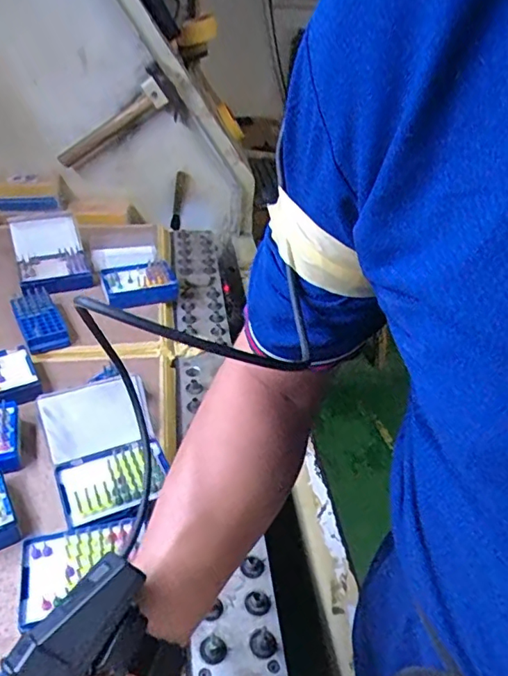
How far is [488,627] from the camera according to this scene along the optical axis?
0.277m

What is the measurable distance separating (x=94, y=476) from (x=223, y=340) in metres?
0.329

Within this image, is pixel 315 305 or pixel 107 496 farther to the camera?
pixel 107 496

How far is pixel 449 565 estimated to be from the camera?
0.995 feet

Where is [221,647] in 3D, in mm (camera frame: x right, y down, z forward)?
(-27, 254, 433)

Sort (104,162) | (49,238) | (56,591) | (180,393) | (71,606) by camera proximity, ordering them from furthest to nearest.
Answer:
(104,162)
(49,238)
(180,393)
(56,591)
(71,606)

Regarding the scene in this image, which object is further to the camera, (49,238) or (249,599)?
(49,238)

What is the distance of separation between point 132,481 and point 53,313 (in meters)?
0.339

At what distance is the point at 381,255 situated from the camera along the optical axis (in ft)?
0.783

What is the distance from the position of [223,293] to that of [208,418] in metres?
0.514

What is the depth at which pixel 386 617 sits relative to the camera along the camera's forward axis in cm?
41.0

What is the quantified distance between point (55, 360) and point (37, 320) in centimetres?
6.9

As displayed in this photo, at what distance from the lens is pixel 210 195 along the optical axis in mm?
1164

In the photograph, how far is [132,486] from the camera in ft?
1.694

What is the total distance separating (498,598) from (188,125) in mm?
991

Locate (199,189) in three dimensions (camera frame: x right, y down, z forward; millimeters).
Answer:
(-118, -321, 1156)

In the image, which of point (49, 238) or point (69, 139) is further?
point (69, 139)

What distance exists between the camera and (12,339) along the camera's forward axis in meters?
0.780

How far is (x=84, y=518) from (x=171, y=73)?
0.807m

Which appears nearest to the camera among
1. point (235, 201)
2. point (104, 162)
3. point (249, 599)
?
point (249, 599)

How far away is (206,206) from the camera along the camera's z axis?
1172 millimetres

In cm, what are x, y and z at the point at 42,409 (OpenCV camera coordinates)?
(-21.3, 7.2, 53.7)

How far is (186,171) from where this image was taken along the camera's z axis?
1131 millimetres
